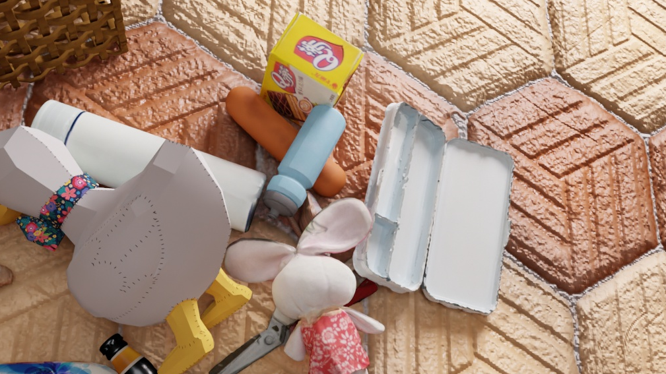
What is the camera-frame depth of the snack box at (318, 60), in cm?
65.5
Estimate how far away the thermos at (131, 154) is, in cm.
61.5
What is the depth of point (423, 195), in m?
0.650
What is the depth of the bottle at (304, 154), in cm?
61.5
